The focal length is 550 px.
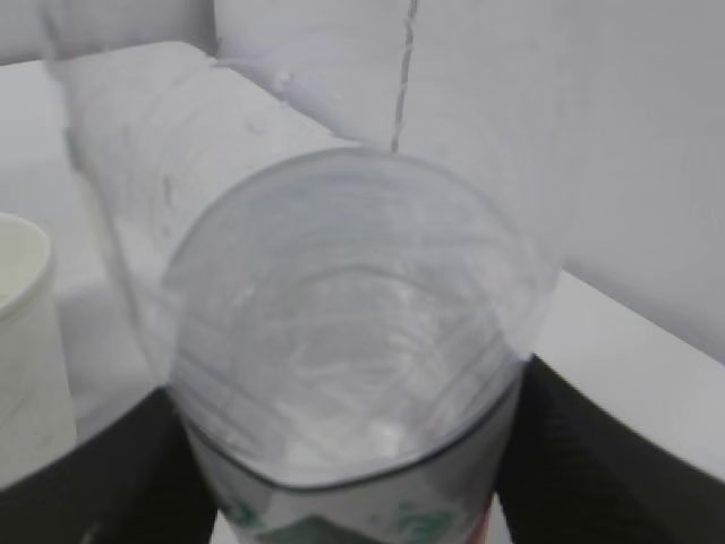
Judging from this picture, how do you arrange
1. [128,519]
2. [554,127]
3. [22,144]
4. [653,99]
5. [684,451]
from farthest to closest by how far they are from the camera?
1. [22,144]
2. [554,127]
3. [653,99]
4. [684,451]
5. [128,519]

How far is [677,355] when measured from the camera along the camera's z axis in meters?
0.333

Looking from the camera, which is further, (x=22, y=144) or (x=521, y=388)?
(x=22, y=144)

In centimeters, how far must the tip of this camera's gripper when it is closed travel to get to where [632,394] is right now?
24.1

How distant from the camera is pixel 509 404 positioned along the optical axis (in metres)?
0.101

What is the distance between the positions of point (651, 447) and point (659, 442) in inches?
9.47

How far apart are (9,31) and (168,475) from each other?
0.730 metres

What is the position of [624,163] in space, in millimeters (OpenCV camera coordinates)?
(160, -54, 344)

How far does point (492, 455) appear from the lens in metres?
0.105

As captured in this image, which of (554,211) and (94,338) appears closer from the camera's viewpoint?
(94,338)

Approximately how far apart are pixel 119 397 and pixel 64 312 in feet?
0.270

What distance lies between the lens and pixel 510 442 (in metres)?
0.102

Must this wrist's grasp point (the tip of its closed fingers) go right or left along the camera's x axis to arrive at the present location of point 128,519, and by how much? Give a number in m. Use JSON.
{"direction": "left", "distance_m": 0.027}

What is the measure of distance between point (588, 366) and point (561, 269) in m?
0.096

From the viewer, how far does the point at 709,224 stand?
32.2 cm

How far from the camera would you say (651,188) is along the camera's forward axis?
1.108 ft

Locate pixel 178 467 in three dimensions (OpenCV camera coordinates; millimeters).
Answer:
(-29, 33, 86)

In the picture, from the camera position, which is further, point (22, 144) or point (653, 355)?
point (22, 144)

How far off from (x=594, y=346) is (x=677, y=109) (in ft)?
0.465

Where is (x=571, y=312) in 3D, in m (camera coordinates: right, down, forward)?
(0.132, 0.039, 0.359)

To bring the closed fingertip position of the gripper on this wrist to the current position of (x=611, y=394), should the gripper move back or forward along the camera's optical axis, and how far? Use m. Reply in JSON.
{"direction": "forward", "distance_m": 0.183}

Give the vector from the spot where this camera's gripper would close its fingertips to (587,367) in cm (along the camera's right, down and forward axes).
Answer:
(12.8, 4.1, 19.9)

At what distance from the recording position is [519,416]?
3.78 inches

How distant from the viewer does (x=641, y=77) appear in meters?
0.316

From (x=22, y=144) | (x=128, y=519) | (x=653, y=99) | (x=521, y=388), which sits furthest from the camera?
(x=22, y=144)

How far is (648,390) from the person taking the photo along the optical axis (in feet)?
1.013

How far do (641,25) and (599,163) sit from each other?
8.4 centimetres
